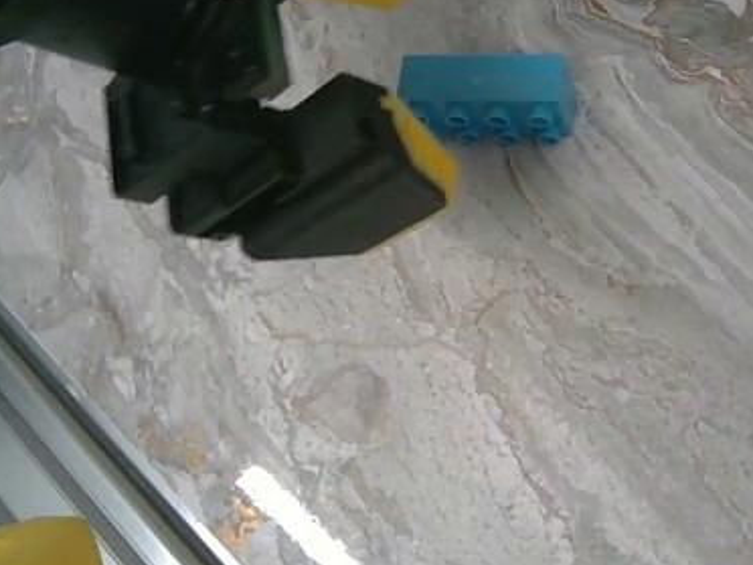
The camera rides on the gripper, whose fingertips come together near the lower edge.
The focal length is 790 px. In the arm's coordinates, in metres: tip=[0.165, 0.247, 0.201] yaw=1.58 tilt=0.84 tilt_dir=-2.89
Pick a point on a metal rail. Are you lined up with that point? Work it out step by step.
Metal rail: at (17, 406)
Going straight down, the gripper lands at: (638, 545)
Gap right in the picture ≈ -0.262 m
Gap up in the picture ≈ 0.061 m
Picture right, in the arm's axes = (cos(yaw), sin(yaw)) = (cos(1.58), sin(1.58)) = (-0.009, 1.000)
Picture up, in the arm's axes = (-sin(yaw), cos(yaw)) = (-1.000, -0.009)
Move = gap right * picture right + gap up * picture up = -0.262 * (-0.009, 1.000) + 0.061 * (-1.000, -0.009) = (-0.059, -0.263) m
New position = tip + move = (0.165, 0.247) + (-0.059, -0.263) = (0.106, -0.016) m
Length of the move = sqrt((-0.059)^2 + (-0.263)^2) = 0.270 m
Lined up (within 0.02 m)? 0.270 >= 0.02, so no
